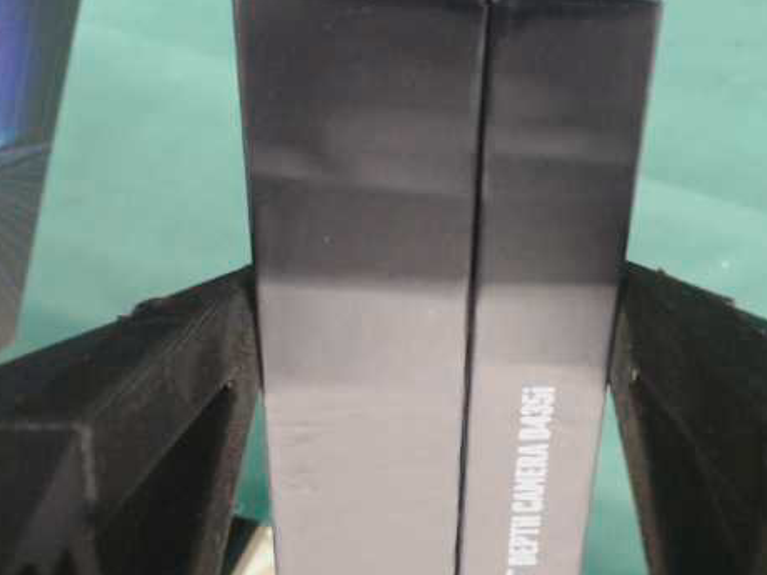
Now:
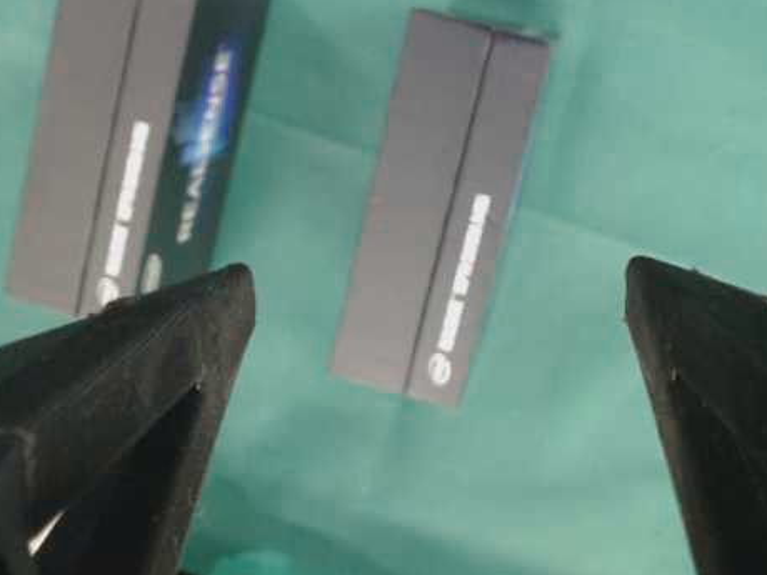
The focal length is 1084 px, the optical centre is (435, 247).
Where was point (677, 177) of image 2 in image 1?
[691, 111]
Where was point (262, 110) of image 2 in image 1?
hidden
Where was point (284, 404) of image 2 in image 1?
hidden
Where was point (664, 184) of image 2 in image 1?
[678, 118]
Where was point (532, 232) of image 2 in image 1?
hidden
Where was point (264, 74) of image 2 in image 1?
hidden
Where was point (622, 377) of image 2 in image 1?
hidden
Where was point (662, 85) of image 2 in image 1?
[671, 23]
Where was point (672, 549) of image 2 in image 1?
hidden
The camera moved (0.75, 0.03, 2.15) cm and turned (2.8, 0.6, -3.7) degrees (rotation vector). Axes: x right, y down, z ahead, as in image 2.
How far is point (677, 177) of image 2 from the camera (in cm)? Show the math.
Match in image 1: (691, 111)
Lens distortion: small
Corrected for the turn = (691, 111) rotated by (-2.8, -0.6, 3.7) degrees = (684, 181)
Shift in x = 684 - 677 = 7 px, too small to triangulate
Depth by eye: about 47.0 cm
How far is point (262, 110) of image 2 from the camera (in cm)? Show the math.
Match in image 1: hidden, so can't triangulate
Depth by eye: about 48.8 cm
